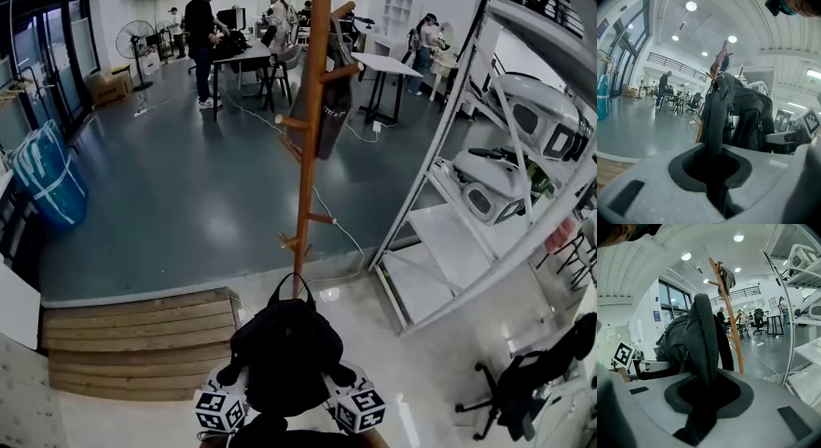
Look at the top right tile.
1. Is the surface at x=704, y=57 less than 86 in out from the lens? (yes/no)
no
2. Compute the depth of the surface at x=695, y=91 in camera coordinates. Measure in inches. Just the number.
252.2
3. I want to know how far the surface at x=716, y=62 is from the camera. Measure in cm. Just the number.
44.0
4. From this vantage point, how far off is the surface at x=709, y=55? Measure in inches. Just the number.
197.1
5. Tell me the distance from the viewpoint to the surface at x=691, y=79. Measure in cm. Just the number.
578.9
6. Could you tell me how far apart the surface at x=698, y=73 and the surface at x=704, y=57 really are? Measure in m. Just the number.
1.774
